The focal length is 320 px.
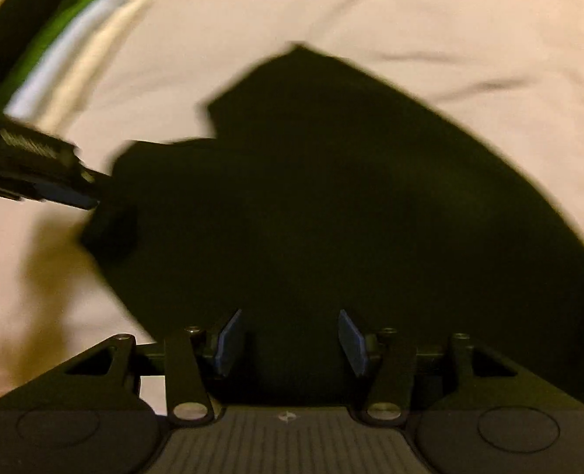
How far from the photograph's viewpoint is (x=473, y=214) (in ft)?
0.53

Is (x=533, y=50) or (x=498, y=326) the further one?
(x=533, y=50)

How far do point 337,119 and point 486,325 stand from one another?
0.479 ft

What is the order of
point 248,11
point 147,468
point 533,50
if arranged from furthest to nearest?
point 248,11 > point 533,50 > point 147,468

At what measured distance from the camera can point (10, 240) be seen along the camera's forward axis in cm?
23.7

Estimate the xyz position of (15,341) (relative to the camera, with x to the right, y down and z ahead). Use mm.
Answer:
(-243, 90, 203)

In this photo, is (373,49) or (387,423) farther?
(373,49)

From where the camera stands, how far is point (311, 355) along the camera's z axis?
0.14 meters

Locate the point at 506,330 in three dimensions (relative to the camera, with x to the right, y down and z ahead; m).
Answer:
(0.104, 0.044, 0.130)

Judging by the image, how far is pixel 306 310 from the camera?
0.15 m

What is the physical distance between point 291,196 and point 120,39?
31.3 centimetres

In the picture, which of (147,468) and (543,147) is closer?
(147,468)

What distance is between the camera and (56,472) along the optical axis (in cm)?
3.2

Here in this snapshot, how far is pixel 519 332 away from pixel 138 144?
0.28 meters

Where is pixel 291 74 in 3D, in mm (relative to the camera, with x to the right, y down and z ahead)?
(0, -115, 215)

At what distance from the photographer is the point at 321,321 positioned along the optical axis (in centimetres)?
14.9

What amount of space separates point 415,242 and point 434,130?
7.6cm

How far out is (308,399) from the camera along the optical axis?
13.8cm

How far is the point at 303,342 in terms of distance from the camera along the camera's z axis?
0.484 feet

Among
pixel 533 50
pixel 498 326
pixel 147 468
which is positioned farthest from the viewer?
pixel 533 50

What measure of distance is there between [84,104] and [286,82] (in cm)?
22.1

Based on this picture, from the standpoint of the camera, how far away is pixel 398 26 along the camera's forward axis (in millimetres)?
207

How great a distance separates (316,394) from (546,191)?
17.3 centimetres
